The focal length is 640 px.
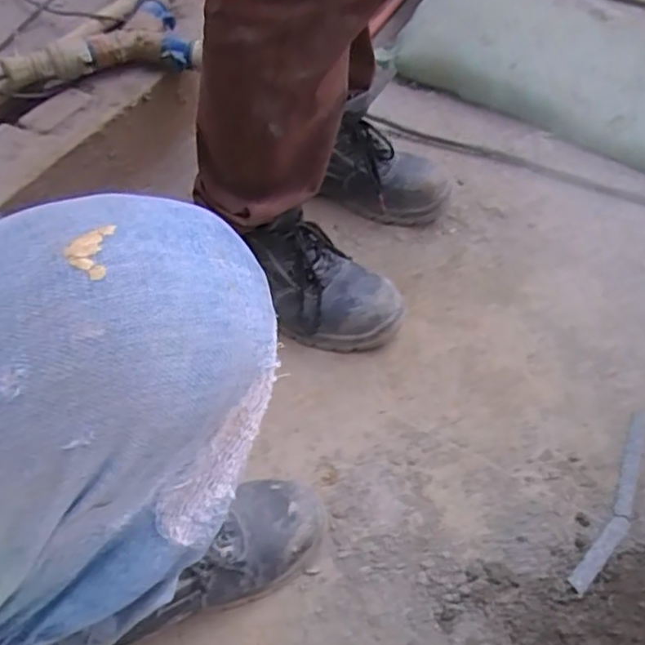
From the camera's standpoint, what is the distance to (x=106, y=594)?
0.260 metres

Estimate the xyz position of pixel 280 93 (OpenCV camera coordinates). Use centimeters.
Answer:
(-3.8, -20.6, 56.6)

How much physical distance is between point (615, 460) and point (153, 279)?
654 mm

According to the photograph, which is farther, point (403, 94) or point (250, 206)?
point (403, 94)

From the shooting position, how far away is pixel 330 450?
0.721 m

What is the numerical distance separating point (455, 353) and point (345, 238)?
0.227 metres

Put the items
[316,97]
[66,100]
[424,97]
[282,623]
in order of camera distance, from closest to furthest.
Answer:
[316,97] < [282,623] < [66,100] < [424,97]

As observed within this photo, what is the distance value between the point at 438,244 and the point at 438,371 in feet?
0.655

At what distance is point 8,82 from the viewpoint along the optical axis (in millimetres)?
900

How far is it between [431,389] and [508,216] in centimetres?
31.1

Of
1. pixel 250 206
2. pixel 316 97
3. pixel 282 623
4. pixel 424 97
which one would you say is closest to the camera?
pixel 316 97

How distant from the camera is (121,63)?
3.145 ft

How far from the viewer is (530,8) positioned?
1099 mm

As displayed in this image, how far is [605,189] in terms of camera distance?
95.8 cm

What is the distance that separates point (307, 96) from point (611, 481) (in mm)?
509

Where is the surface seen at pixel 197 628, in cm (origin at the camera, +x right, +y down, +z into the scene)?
(-11.7, 28.3, 61.1)

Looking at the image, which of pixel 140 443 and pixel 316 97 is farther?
pixel 316 97

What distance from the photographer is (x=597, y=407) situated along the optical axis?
74.8 centimetres

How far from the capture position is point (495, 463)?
0.713 metres

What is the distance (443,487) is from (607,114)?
2.134 feet

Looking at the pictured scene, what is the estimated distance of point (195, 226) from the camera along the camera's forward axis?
0.759 ft

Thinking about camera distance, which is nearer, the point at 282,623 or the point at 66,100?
the point at 282,623

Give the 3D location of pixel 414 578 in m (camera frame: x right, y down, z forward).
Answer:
(0.089, 0.248, 0.640)
